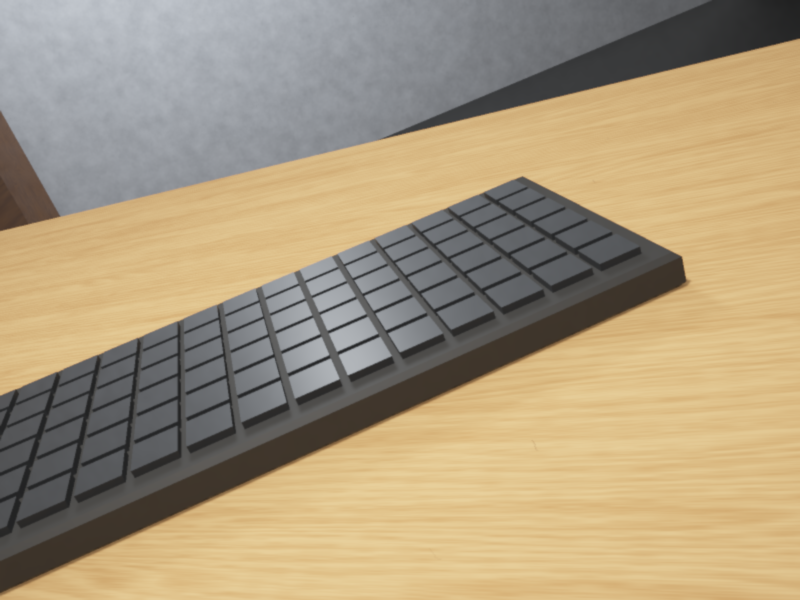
estimated depth of the keyboard at x=304, y=365: 0.267 m
the keyboard at x=304, y=365 ↔ the point at x=469, y=326 distance: 0.060 m
distance from camera to the point at x=385, y=399: 0.247 m
camera range to the point at x=469, y=326: 0.257 m
the point at x=522, y=63 rearward offset from the point at x=535, y=320: 3.217 m
measured depth of the point at x=406, y=257: 0.325 m
